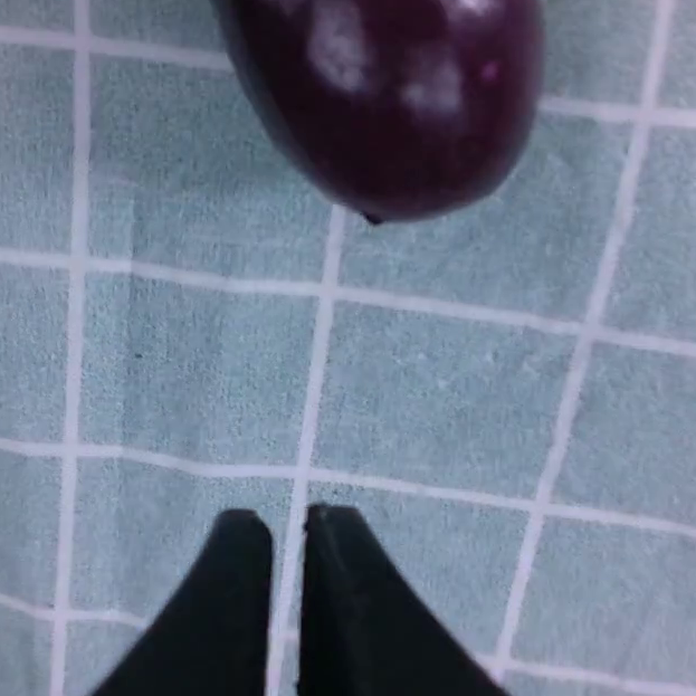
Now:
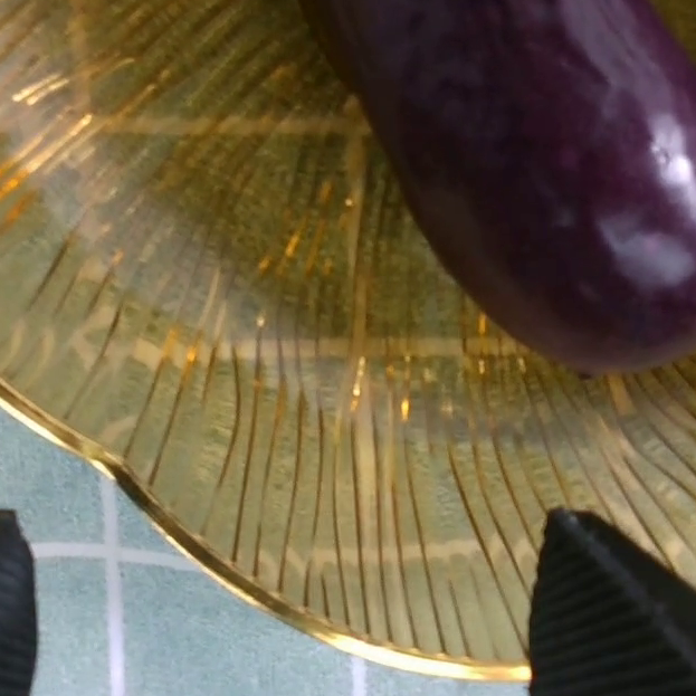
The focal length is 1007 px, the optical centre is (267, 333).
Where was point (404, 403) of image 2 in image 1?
out of view
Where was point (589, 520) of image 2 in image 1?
on the gripper
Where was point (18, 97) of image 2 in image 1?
out of view
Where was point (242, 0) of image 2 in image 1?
out of view
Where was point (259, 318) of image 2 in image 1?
out of view
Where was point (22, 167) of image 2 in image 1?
out of view
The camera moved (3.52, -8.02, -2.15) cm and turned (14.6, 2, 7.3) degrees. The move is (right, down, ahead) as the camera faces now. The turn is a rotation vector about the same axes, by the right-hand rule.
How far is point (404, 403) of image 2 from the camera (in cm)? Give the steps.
Same point in image 1: out of view, so can't triangulate
Depth ≈ 18.4 cm
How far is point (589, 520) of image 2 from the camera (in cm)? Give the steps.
Same point in image 1: it moves with the camera, so can't triangulate
Depth ≈ 11.1 cm
